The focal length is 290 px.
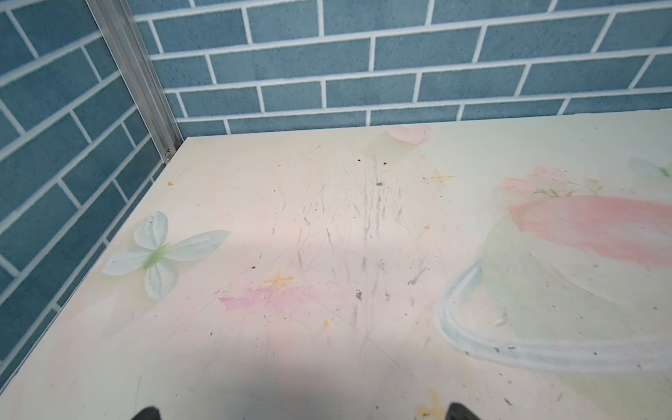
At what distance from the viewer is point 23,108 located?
248 millimetres

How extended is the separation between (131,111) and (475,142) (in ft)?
1.49

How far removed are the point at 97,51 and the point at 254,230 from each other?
29.9cm

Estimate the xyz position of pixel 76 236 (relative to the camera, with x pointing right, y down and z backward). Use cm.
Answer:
(-29.6, 2.7, -29.1)

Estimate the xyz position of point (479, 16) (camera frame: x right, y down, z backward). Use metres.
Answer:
(0.158, -0.201, -0.384)

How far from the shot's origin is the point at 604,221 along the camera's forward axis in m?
0.27

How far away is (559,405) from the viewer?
0.17 metres

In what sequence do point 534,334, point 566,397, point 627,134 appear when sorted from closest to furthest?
1. point 566,397
2. point 534,334
3. point 627,134

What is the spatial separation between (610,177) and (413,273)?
227 millimetres

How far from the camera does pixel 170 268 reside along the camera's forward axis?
240mm

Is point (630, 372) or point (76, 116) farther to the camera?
point (76, 116)

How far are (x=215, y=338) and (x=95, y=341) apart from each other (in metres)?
0.10

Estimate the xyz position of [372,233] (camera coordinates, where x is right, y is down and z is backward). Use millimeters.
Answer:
(32, 22, -267)

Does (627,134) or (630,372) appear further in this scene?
(627,134)

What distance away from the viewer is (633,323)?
0.20 m

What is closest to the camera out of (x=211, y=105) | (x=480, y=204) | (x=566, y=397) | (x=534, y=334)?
(x=566, y=397)

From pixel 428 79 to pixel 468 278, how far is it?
11.19 inches

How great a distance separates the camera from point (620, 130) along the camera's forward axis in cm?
37.8

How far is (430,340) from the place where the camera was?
19.2cm

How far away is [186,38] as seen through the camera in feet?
1.28

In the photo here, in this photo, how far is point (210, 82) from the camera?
0.42m

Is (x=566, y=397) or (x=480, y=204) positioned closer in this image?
(x=566, y=397)

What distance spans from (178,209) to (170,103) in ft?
0.72
